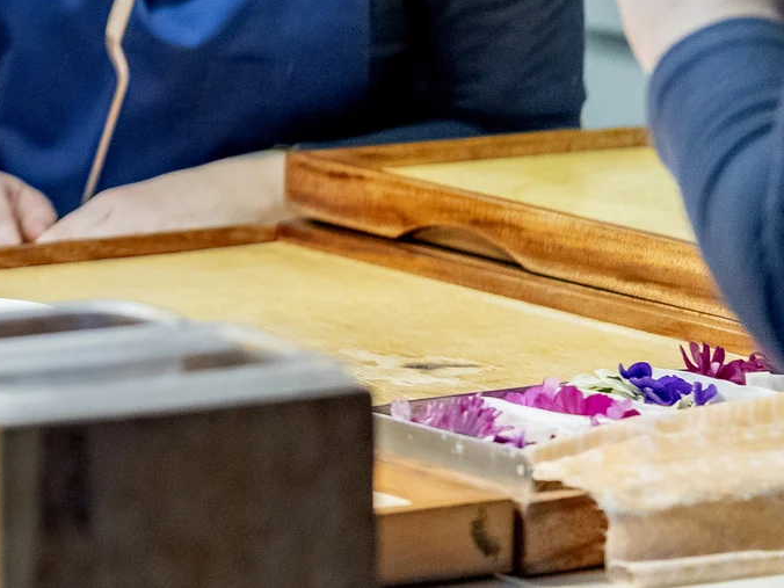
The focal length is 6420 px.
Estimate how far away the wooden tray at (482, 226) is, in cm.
381.4
